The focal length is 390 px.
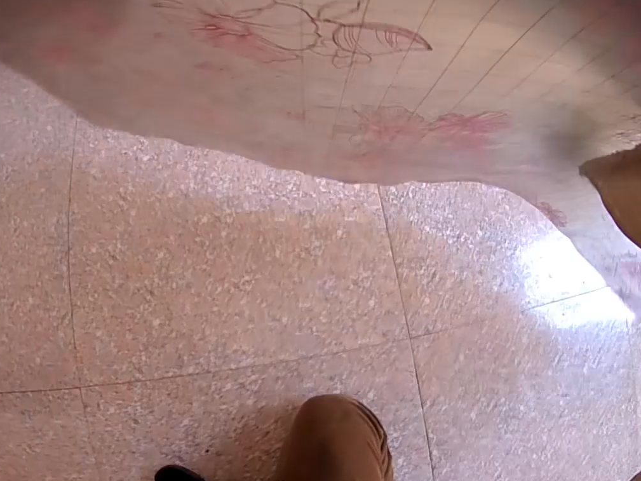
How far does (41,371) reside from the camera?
1.832 ft

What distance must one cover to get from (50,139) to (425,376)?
896 millimetres

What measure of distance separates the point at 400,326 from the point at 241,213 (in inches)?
13.44

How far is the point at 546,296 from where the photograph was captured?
72.3cm

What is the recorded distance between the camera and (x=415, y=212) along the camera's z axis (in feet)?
2.38

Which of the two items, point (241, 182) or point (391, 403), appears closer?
point (391, 403)

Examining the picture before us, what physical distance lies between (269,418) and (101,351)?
1.044 ft

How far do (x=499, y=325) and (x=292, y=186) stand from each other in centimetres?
47.7

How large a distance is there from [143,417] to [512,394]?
2.253 ft

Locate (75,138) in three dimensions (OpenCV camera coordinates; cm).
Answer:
(-51.4, -22.4, 68.6)

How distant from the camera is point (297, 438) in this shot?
48.7 centimetres

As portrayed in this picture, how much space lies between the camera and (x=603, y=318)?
2.401 feet

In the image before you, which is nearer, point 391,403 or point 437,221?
point 391,403

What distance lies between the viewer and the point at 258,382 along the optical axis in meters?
0.61

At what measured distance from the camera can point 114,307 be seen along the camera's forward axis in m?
0.61

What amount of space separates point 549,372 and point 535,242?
0.28 meters

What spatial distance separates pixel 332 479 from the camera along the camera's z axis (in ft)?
1.43

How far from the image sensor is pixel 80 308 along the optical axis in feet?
1.95

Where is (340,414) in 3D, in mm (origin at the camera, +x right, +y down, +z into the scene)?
(26, 241, 506)

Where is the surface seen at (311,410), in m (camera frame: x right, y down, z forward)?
(-0.014, 0.240, 0.515)
